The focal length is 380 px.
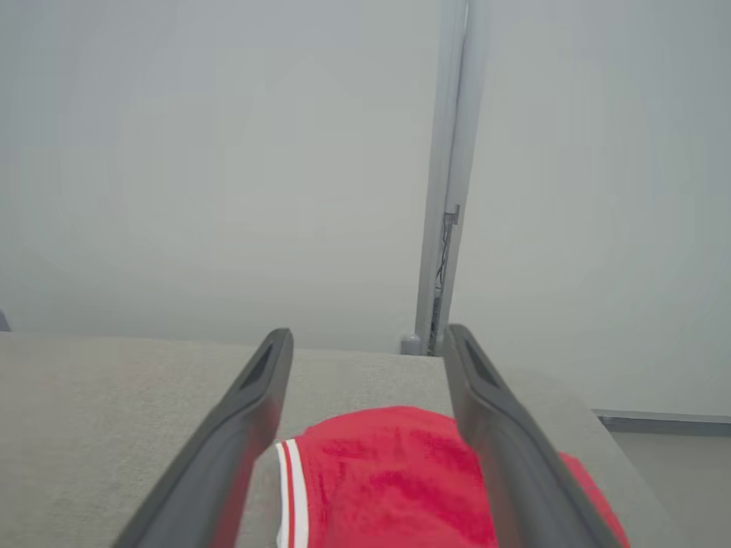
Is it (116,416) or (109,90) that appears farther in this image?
(109,90)

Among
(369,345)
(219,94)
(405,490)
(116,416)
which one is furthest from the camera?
(369,345)

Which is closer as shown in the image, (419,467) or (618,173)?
(419,467)

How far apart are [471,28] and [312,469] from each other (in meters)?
0.64

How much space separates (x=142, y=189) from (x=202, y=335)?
12.20 inches

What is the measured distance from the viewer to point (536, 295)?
0.72 m

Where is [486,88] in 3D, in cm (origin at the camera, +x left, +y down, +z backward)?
(-19.0, -29.2, -61.6)

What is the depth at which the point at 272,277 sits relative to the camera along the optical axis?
74.3 cm

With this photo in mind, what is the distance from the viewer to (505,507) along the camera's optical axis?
0.06 metres

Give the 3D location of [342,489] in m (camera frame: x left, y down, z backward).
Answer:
(0.014, 0.128, -0.212)

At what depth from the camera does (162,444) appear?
30.4 cm

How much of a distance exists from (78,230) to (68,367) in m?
0.42

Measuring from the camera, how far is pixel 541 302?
2.378ft

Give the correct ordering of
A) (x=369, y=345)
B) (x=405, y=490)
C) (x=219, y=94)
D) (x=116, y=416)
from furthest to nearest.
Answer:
(x=369, y=345) > (x=219, y=94) > (x=116, y=416) > (x=405, y=490)

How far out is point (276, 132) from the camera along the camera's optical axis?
2.147ft

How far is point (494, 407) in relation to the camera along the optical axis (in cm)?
7.7

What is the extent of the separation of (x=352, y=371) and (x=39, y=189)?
72.5 centimetres

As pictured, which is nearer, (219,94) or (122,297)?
(219,94)

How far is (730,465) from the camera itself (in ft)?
2.72

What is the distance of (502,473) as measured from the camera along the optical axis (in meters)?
0.07

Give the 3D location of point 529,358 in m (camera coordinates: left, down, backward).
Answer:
(-0.340, 0.176, -0.768)

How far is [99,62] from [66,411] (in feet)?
1.90

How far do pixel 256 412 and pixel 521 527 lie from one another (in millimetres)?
57
